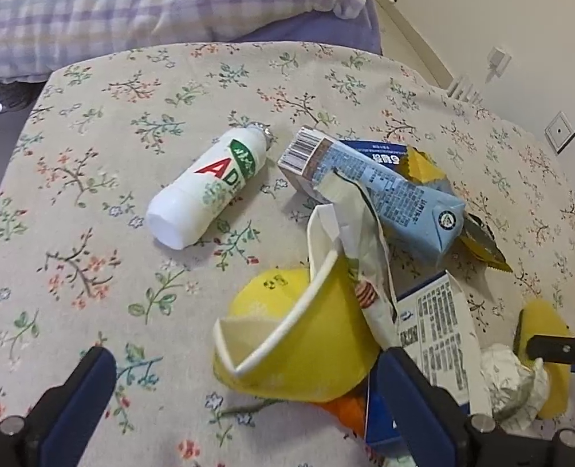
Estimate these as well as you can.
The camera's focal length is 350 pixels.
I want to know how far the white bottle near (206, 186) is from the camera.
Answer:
The white bottle near (206, 186) sits about 20.7 centimeters away.
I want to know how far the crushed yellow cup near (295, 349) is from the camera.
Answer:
The crushed yellow cup near (295, 349) sits about 12.1 centimeters away.
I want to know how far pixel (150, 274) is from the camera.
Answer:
Pixel (150, 274) sits about 20.2 centimeters away.
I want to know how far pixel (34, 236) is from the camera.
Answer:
Pixel (34, 236) sits about 19.8 centimeters away.
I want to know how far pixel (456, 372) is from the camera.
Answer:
Pixel (456, 372) sits about 13.3 centimeters away.
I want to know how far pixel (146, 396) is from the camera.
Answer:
Pixel (146, 396) sits about 16.1 centimeters away.
